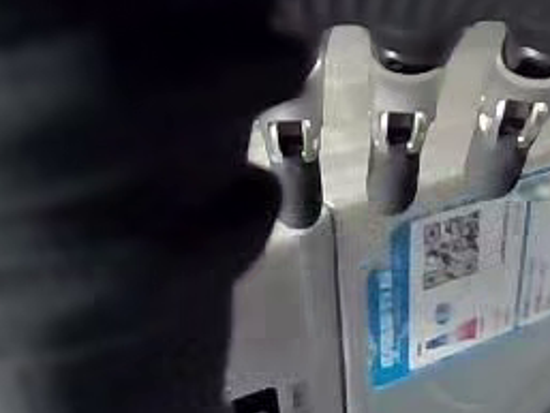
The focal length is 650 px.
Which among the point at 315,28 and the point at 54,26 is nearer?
the point at 54,26

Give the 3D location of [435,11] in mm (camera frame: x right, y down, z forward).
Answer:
(22, -27, 89)

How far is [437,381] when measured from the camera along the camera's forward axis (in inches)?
10.03

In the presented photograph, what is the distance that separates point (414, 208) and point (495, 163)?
0.03m

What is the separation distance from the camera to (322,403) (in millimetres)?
234

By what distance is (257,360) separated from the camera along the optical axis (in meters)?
0.21

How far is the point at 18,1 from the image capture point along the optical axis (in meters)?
0.05

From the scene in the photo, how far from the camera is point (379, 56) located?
0.485 ft

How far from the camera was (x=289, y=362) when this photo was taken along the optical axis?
0.714 ft

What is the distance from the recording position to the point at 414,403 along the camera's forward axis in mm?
254

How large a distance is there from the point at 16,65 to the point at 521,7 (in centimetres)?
7.1

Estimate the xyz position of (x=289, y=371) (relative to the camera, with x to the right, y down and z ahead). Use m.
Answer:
(0.005, 0.057, 0.220)

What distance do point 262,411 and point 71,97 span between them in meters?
0.19

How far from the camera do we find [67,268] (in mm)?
55

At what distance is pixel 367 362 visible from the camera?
235 millimetres

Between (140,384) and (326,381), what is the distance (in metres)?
0.18

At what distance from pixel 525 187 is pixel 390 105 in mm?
90

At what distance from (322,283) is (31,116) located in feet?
0.53

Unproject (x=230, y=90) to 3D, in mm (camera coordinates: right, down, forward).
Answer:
(-4, -10, 61)
